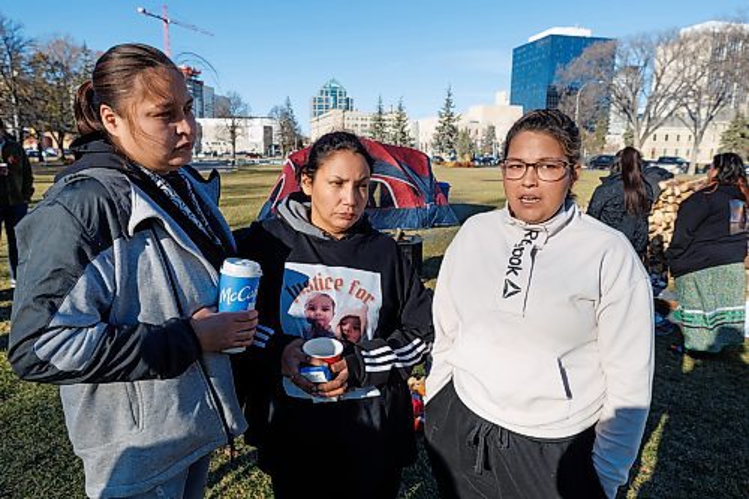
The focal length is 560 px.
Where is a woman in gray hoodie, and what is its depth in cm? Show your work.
Pixel: (134, 286)
Endpoints: (120, 48), (143, 493)
Size in pixels = √((143 − 120)² + (493 − 48)²) = 446 px
Real size ≈ 78.6 cm
Distance from the camera = focal length × real size / size in pixels = 560 × 78.6 / 446 = 98.7 cm
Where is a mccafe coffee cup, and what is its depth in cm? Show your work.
Pixel: (238, 288)
Endpoints: (231, 352), (241, 258)
Size in pixels = √((241 − 231)² + (352 − 258)²) = 95 px
Real size ≈ 17.8 cm
Distance from the camera = focal length × real size / size in pixels = 560 × 17.8 / 95 = 104.9 cm
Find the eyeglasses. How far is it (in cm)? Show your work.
Pixel: (541, 168)
Endpoints: (502, 168), (566, 170)
Size in pixels = √((566 − 502)² + (170 − 168)²) = 64 px
Real size ≈ 13.5 cm
Distance from the camera = focal length × real size / size in pixels = 560 × 13.5 / 64 = 118.1 cm
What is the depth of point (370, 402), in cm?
130.3
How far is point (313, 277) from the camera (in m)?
1.30
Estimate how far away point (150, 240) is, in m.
0.98
